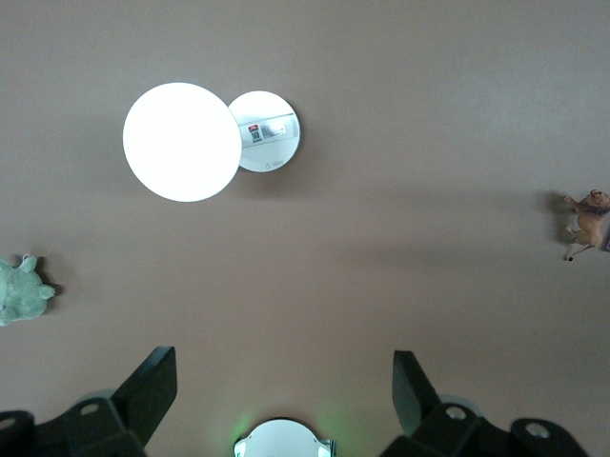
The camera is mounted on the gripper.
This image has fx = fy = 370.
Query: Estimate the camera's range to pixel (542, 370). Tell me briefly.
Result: Estimated at 67.4 centimetres.
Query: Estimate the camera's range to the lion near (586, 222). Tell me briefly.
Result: Estimated at 56.1 centimetres.
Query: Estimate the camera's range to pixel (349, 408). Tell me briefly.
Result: Estimated at 70.7 centimetres.
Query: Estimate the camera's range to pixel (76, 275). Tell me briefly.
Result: Estimated at 65.3 centimetres.
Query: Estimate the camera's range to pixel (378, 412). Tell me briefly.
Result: Estimated at 70.7 centimetres.
